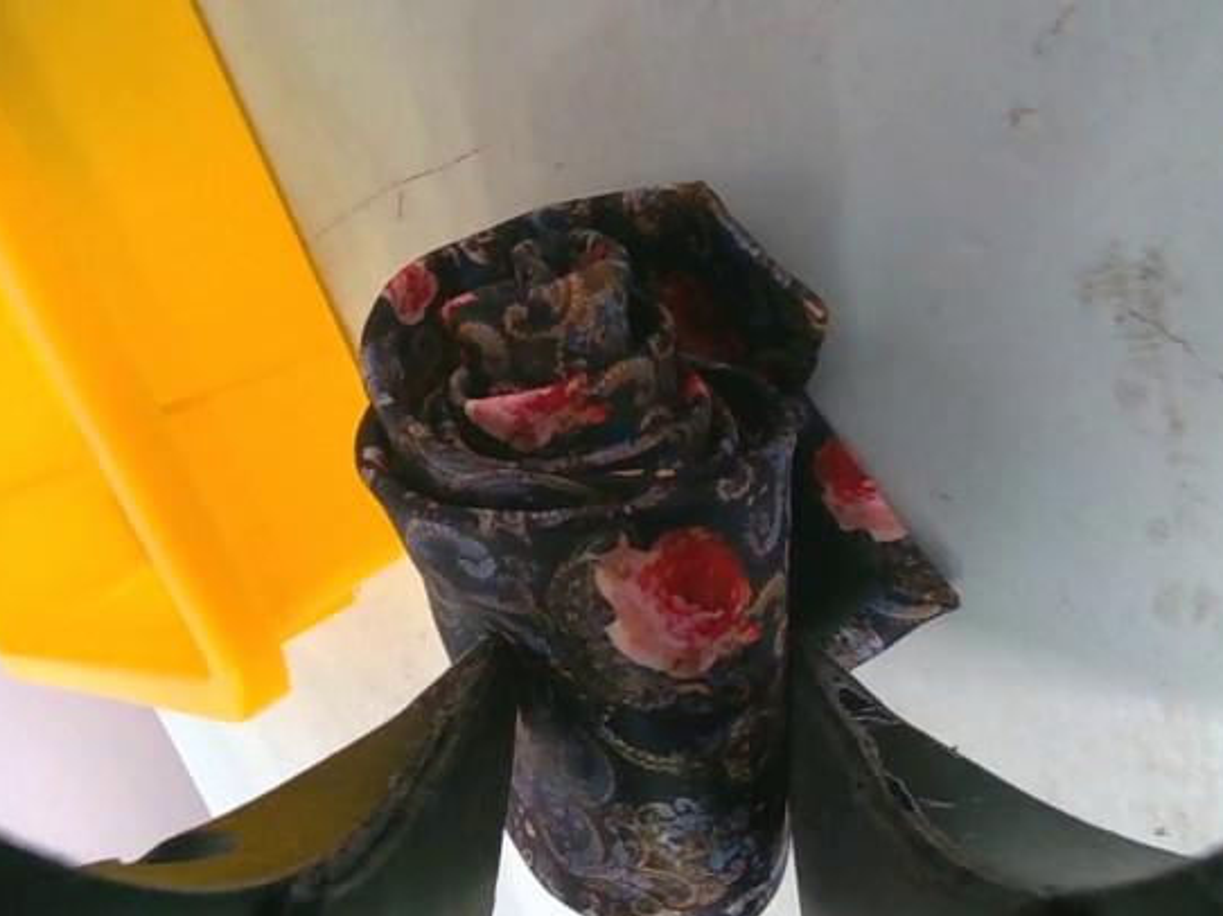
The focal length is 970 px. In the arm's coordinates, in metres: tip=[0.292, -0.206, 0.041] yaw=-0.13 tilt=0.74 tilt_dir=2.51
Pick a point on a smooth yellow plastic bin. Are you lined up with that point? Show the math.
Smooth yellow plastic bin: at (64, 314)
Where the gripper would land if lowered straight down: (649, 658)
Gap right in the picture: about -0.109 m
Gap up in the picture: about 0.039 m
Picture right, in the arm's axes = (cos(yaw), sin(yaw)) = (cos(-0.13), sin(-0.13)) = (0.992, -0.130)
Picture up, in the arm's axes = (-sin(yaw), cos(yaw)) = (0.130, 0.992)
Move = gap right * picture right + gap up * picture up = -0.109 * (0.992, -0.130) + 0.039 * (0.130, 0.992) = (-0.103, 0.053) m
Goal = tip + move = (0.292, -0.206) + (-0.103, 0.053) = (0.189, -0.153) m
Distance to move = sqrt((-0.103)^2 + 0.053^2) = 0.116 m
Lined up (within 0.02 m)? 0.116 >= 0.02, so no
